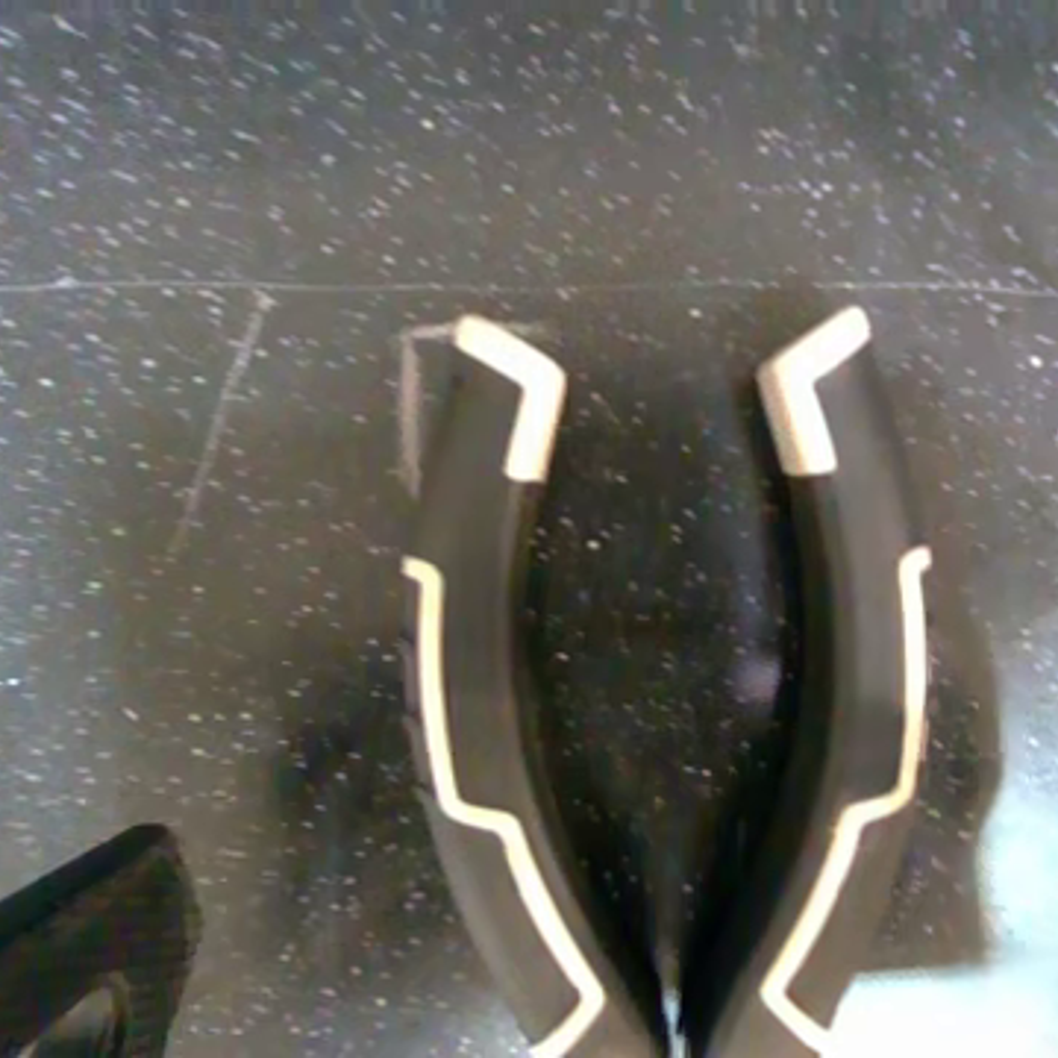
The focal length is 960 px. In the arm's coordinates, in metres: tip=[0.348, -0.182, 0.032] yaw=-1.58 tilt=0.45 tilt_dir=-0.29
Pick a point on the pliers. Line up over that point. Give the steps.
Pliers: pixel (492, 677)
Going straight down, the gripper lands at: (620, 819)
Error right in the image ≈ -0.014 m
Error up in the image ≈ 0.021 m
Image right, in the arm's axes = (cos(yaw), sin(yaw)) = (cos(-1.58), sin(-1.58)) = (-0.009, -1.000)
Image up, in the arm's axes = (-sin(yaw), cos(yaw)) = (1.000, -0.009)
Move = error right × image right + error up × image up = -0.014 × (-0.009, -1.000) + 0.021 × (1.000, -0.009) = (0.021, 0.014) m
Target = tip + move = (0.348, -0.182) + (0.021, 0.014) = (0.369, -0.168) m
Distance to move = √(0.021² + 0.014²) = 0.025 m
Lined up before the move (within 0.02 m)? 0.025 ≥ 0.02, so no
